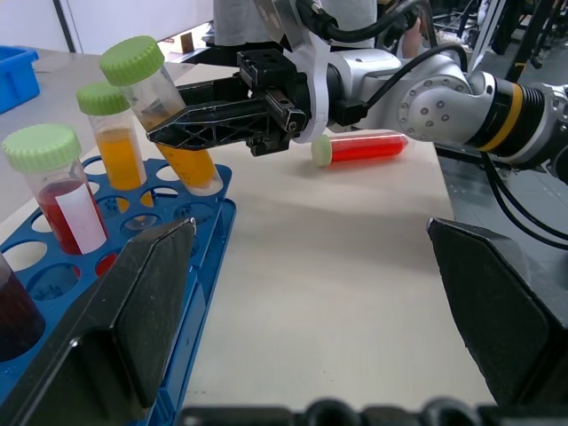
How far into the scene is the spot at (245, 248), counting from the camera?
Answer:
Roughly 29.0 cm from the viewpoint.
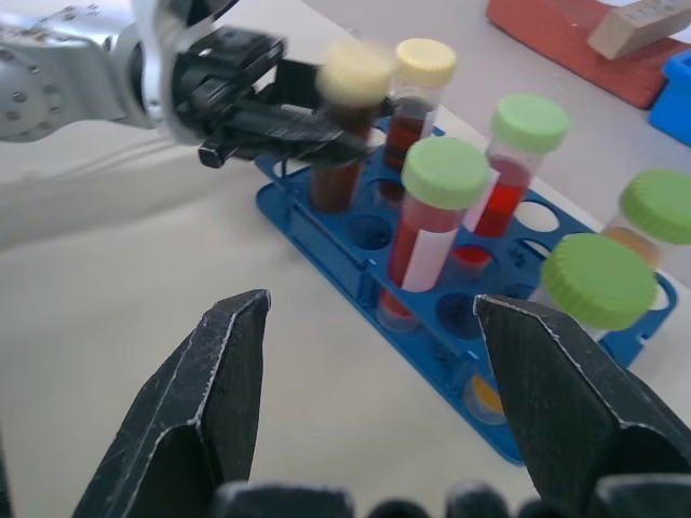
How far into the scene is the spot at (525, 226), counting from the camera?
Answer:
Roughly 26.2 cm from the viewpoint.
